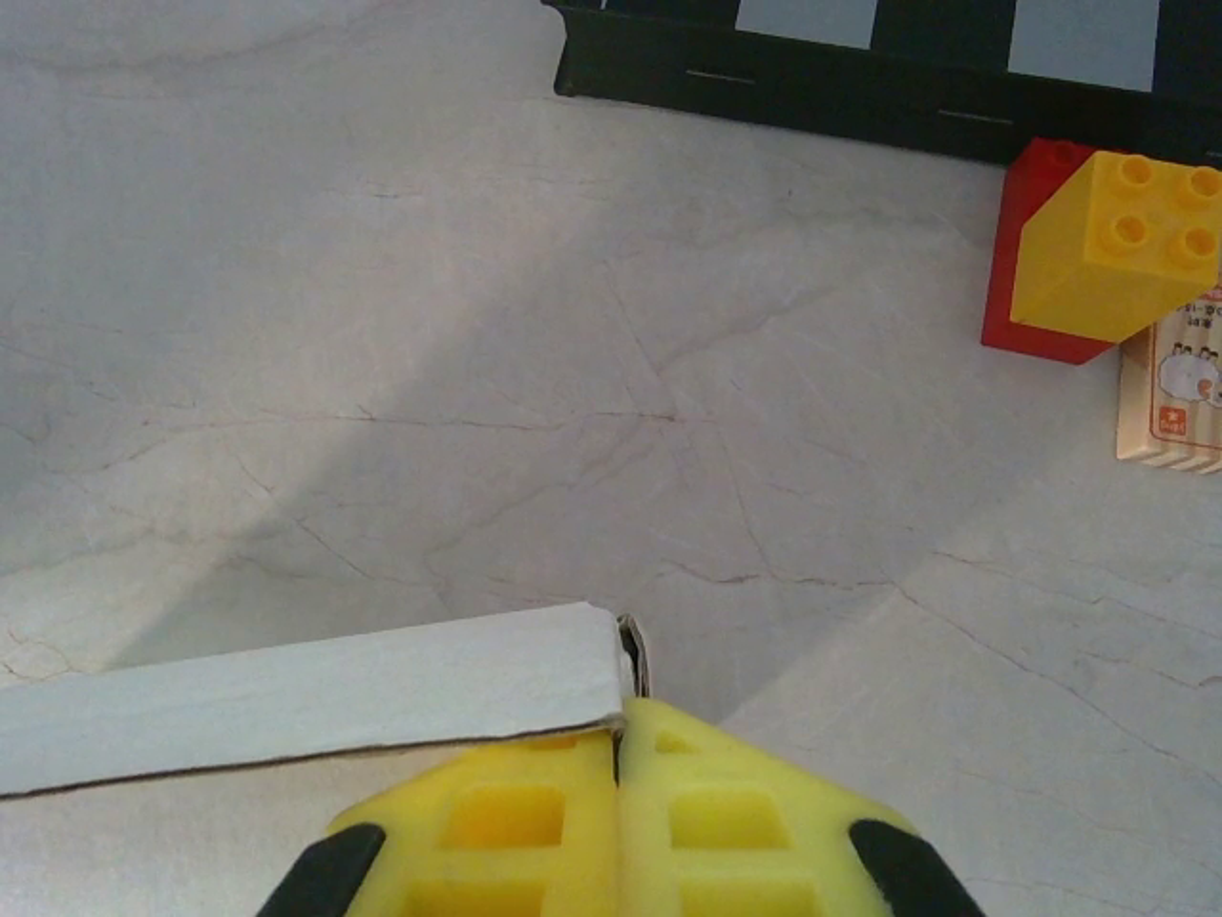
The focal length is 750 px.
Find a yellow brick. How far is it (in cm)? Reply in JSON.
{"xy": [1117, 249], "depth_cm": 18.1}
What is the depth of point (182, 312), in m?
0.254
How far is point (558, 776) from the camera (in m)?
0.072
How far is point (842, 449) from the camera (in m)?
0.234
